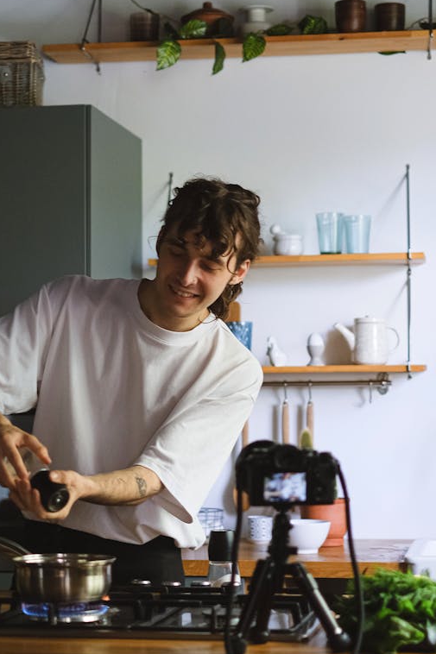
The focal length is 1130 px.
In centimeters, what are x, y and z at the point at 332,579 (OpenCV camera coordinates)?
(32, 69, 309)

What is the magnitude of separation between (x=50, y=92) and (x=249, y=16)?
2.42ft

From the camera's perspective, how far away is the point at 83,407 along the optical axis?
226 centimetres

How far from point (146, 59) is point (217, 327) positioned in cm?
177

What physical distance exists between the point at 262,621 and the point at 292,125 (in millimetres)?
2526

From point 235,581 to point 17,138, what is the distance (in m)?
2.04

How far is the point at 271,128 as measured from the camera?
384 centimetres

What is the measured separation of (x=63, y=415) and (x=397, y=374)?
1.75 metres

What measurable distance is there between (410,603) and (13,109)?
2.29m

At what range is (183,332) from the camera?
90.8 inches

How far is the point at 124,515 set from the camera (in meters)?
2.20

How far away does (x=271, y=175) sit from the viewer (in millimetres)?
3831

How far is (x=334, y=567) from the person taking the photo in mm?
3083

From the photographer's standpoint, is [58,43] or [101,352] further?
[58,43]

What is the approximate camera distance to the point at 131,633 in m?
1.61

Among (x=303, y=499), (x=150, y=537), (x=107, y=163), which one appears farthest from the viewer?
(x=107, y=163)

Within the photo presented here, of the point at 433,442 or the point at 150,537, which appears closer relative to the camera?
the point at 150,537

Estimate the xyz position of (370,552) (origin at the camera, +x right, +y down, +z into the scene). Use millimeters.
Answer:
(451, 666, 3315)

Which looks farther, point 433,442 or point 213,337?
point 433,442

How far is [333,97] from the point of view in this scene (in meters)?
3.82

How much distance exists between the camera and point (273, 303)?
12.5ft

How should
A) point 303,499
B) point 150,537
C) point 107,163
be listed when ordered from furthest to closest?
point 107,163
point 150,537
point 303,499

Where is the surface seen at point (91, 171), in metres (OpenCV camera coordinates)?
(-0.37, -0.46, 3.35)
